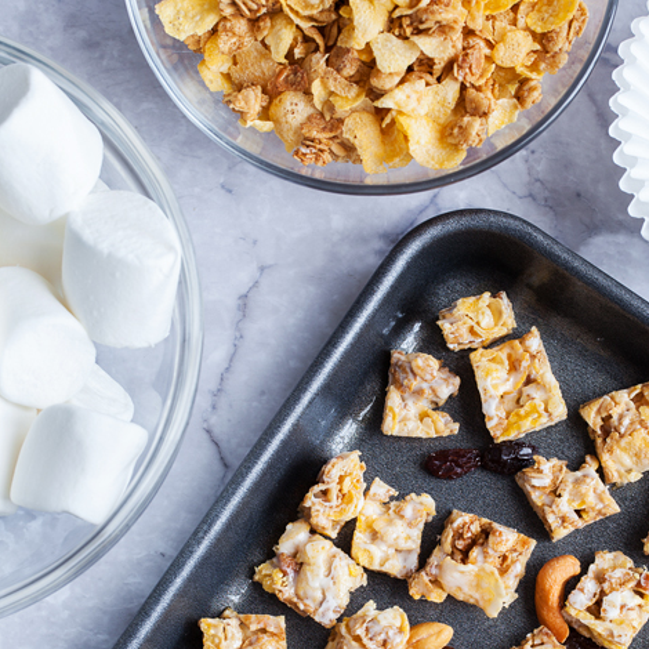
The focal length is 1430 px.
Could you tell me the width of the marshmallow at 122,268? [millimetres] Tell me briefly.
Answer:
Measured across, the marshmallow at 122,268 comes to 26 mm.
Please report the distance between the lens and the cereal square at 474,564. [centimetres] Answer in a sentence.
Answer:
The distance from the camera to the cereal square at 474,564 is 37.5 cm.
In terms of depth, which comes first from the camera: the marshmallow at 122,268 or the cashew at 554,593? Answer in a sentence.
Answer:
Comparing the marshmallow at 122,268 and the cashew at 554,593, the smaller distance from the camera belongs to the marshmallow.
